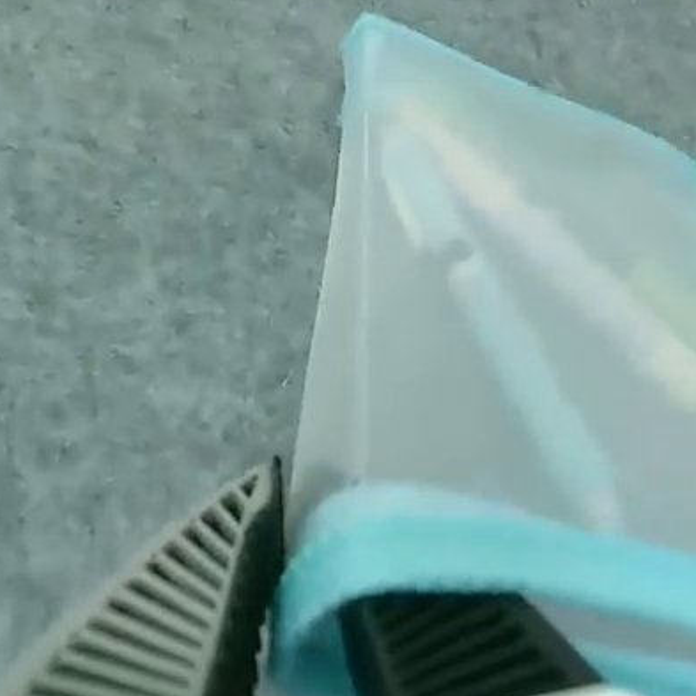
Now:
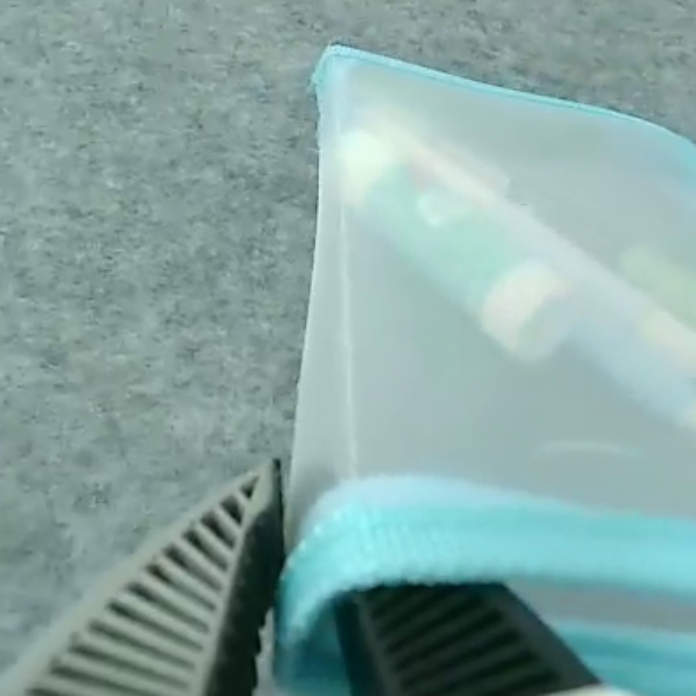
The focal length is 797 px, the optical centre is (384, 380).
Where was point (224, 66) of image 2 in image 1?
[272, 23]
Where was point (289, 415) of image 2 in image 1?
[272, 410]
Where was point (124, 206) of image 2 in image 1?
[143, 150]
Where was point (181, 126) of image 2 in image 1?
[218, 78]
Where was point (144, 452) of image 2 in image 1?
[117, 417]
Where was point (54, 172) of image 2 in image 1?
[75, 94]
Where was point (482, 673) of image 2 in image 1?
on the gripper
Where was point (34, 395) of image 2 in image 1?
[13, 332]
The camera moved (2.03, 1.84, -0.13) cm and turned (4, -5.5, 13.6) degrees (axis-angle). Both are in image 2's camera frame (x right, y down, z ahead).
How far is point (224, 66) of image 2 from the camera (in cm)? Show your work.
Same point in image 1: (272, 23)
Lens distortion: small
Without the rotation = (272, 23) rotated by (-4, 5.5, -13.6) degrees = (280, 117)
Disparity in x = 280 − 224 = 56 px
Pixels from centre = 280 − 384 = -104 px
Depth = (focal length × move right − pixels from centre × move ahead) ÷ disparity = (797 × 2.03 − (-104) × (-0.13)) ÷ 56 = (1617.91 − 13.52) ÷ 56 = 1604.39 ÷ 56 = 28.6 cm
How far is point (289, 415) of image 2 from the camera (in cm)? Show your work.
Same point in image 1: (272, 410)
Lens distortion: small
Without the rotation = (272, 410) rotated by (-4, 5.5, -13.6) degrees = (365, 481)
Disparity in x = 365 − 289 = 76 px
Pixels from centre = 365 − 384 = -19 px
Depth = (focal length × move right − pixels from centre × move ahead) ÷ disparity = (797 × 2.03 − (-19) × (-0.13)) ÷ 76 = (1617.91 − 2.47) ÷ 76 = 1615.44 ÷ 76 = 21.3 cm
